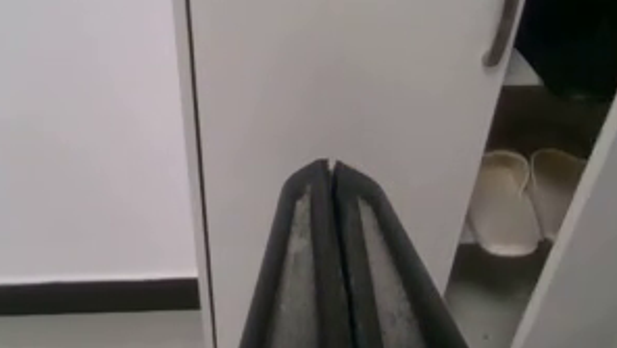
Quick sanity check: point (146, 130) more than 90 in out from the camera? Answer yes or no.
No
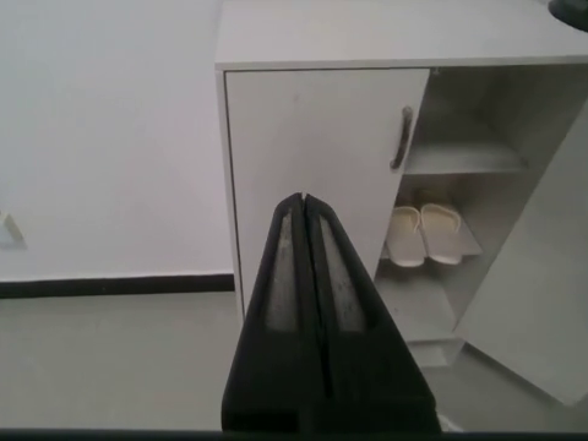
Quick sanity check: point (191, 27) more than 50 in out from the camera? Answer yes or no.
No
